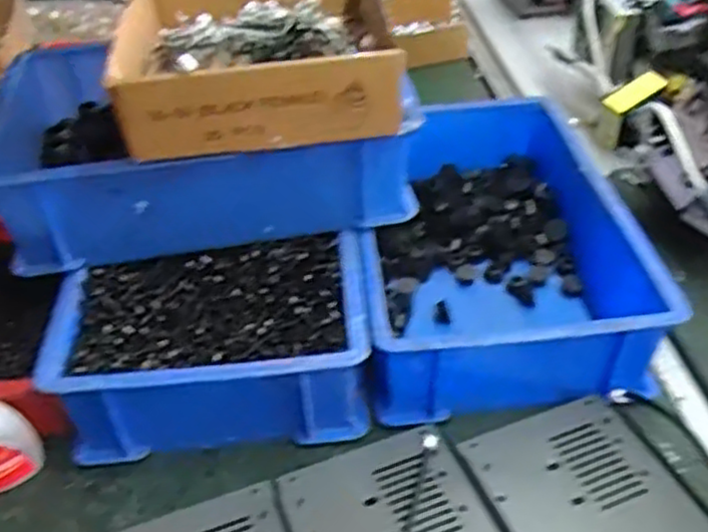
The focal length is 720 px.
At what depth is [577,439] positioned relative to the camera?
1.550ft

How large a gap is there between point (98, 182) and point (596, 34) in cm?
58.4

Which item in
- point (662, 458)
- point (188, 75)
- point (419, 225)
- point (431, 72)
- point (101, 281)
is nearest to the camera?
point (188, 75)

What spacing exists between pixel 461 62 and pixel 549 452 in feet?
2.055

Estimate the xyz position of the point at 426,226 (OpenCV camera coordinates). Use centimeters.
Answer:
(6.3, -3.5, 63.2)

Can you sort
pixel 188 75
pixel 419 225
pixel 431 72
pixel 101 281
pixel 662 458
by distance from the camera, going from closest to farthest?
pixel 188 75, pixel 662 458, pixel 101 281, pixel 419 225, pixel 431 72

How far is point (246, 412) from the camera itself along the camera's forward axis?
0.465 metres

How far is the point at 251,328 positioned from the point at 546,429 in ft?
0.680

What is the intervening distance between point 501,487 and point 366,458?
8.7cm

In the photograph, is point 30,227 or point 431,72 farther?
point 431,72

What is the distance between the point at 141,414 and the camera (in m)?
0.451

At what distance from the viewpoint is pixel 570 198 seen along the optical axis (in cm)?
62.0

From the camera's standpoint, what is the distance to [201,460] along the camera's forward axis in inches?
19.01

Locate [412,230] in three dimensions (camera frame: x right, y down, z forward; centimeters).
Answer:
(5.1, -3.1, 62.8)

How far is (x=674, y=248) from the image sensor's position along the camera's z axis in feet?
2.066

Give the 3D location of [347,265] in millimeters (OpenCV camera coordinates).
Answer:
(-5, 0, 501)

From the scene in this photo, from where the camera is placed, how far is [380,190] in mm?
515

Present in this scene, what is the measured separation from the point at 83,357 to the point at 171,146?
0.479ft

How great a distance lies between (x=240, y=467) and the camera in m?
0.478

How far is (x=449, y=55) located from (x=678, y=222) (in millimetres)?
423

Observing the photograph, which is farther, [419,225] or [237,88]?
[419,225]

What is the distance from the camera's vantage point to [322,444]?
0.489 meters
